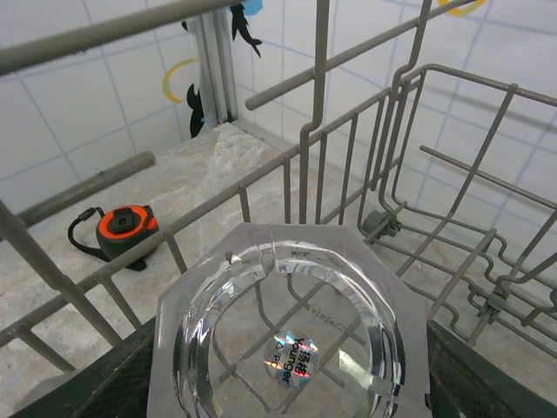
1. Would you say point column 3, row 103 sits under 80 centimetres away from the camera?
yes
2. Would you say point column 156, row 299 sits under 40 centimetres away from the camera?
yes
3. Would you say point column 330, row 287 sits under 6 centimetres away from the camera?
no
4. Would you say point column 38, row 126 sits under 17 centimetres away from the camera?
no
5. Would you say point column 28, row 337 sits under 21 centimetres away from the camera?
yes
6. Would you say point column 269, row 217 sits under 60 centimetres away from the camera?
yes
